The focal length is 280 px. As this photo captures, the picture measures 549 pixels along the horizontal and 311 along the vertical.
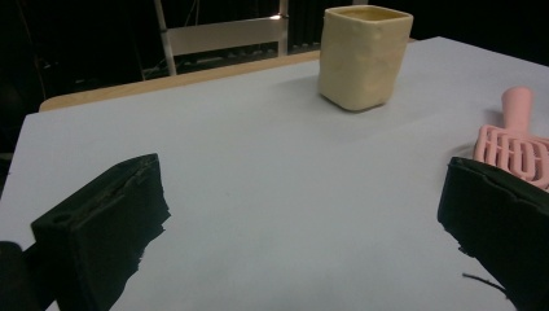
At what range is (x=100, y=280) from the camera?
0.060m

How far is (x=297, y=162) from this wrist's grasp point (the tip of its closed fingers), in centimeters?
17.1

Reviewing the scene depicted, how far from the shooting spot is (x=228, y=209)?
0.769 feet

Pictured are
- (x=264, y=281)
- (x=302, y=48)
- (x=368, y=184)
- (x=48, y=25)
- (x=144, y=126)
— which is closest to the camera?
(x=264, y=281)

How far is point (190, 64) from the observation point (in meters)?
2.089

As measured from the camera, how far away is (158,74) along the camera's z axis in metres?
1.823

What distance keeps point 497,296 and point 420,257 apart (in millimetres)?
48

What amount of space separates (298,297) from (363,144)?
0.611 feet

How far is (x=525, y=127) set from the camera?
30.6 cm

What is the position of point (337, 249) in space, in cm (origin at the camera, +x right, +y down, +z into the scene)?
(4.6, 6.9, 20.6)

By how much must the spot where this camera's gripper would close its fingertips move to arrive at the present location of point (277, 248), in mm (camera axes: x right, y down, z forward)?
(-7, 60, 93)

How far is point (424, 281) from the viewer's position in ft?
0.613

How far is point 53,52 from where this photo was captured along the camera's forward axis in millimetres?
1479

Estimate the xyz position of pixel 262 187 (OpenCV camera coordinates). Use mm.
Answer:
(-11, 28, 256)

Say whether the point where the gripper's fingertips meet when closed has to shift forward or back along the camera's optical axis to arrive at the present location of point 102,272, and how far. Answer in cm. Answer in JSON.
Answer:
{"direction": "back", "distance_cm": 5.3}

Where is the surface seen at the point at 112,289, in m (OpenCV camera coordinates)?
(-0.037, 0.030, 0.063)

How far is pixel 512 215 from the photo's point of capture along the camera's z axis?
67mm

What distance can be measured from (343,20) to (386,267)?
0.258 metres

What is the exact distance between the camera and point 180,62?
2053 mm

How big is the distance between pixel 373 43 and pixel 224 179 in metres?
0.216

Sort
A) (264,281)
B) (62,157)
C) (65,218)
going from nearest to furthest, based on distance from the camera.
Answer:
(65,218) → (264,281) → (62,157)

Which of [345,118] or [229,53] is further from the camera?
[229,53]

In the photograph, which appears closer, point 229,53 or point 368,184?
point 368,184

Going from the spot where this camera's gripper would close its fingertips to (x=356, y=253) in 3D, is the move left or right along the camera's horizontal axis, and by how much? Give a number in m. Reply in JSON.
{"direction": "right", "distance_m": 0.050}

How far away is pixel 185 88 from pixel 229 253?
29.2 centimetres

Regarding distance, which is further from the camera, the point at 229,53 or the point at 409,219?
the point at 229,53

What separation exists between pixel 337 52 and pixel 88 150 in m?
0.300
